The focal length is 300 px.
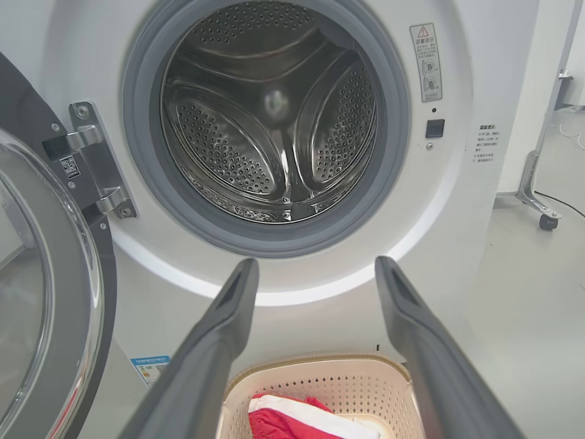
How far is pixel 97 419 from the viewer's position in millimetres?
528

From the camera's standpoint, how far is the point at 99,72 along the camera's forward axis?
0.302 m

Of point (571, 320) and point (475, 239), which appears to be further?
point (571, 320)

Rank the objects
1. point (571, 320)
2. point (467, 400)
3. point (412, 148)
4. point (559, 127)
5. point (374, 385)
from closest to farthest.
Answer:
point (467, 400) → point (412, 148) → point (374, 385) → point (571, 320) → point (559, 127)

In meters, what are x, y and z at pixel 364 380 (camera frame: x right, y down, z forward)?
(0.107, 0.239, 0.438)

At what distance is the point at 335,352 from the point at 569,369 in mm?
456

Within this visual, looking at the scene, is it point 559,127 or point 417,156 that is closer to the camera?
point 417,156

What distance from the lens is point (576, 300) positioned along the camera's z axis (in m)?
0.657

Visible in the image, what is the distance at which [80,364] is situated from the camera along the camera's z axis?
0.732 ft

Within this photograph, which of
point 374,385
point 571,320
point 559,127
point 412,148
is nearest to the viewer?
point 412,148

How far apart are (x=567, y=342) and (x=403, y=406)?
44.2cm

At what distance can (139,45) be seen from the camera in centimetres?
29.1

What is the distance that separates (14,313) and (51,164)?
126mm

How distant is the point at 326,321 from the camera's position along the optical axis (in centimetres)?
45.7

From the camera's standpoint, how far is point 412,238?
1.308 ft

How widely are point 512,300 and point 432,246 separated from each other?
0.465 m

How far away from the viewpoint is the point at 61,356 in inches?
9.55

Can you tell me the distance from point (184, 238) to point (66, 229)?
17.9cm

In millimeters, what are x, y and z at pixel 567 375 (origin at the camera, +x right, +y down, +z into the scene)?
(507, 290, 506)

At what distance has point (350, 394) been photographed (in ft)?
1.479

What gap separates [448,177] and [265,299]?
29.9 centimetres

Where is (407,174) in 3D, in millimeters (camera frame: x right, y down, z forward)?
(144, -56, 366)

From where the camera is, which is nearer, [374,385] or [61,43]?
[61,43]
